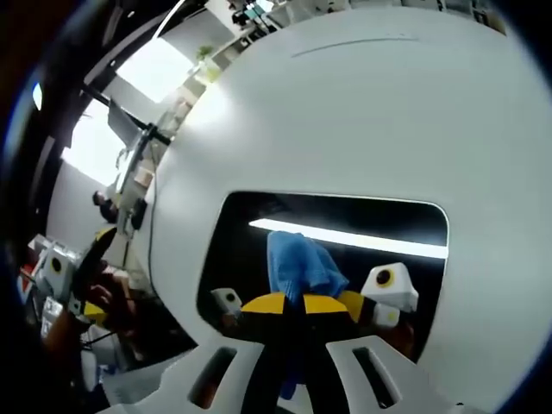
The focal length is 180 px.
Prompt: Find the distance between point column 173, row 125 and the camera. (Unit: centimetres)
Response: 335.7 centimetres

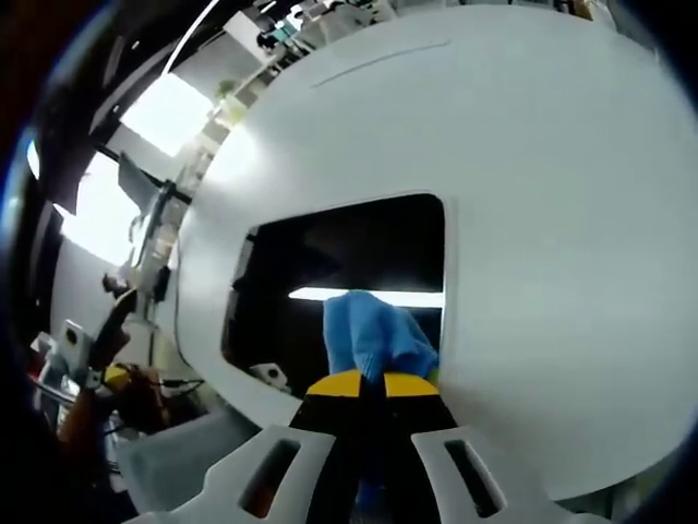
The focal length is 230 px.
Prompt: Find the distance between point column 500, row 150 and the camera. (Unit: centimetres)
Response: 13.9 centimetres

